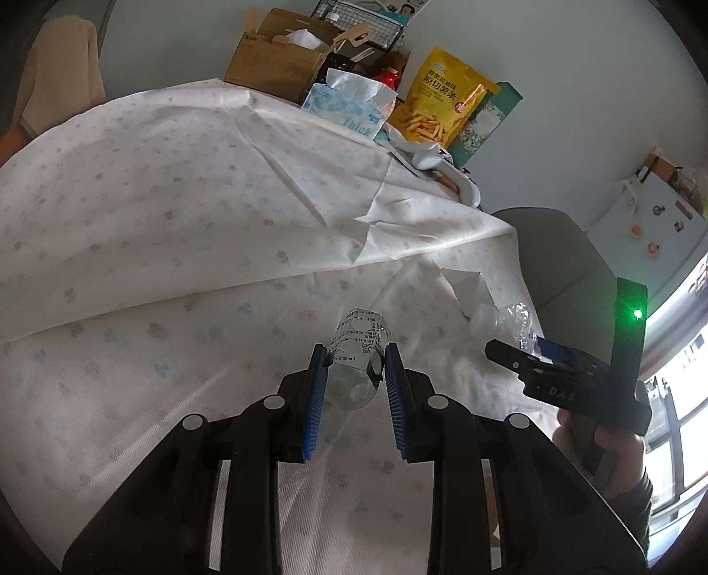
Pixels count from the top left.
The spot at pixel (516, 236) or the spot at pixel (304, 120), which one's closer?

the spot at pixel (304, 120)

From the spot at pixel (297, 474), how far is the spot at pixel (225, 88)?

0.431 metres

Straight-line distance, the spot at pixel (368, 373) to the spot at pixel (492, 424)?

0.055 metres

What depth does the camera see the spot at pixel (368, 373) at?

0.108 metres

